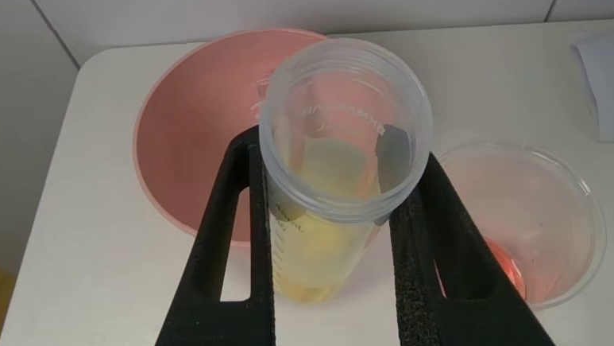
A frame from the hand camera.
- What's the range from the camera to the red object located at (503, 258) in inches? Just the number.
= 12.3
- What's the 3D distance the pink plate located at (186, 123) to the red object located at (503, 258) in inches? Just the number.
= 8.7
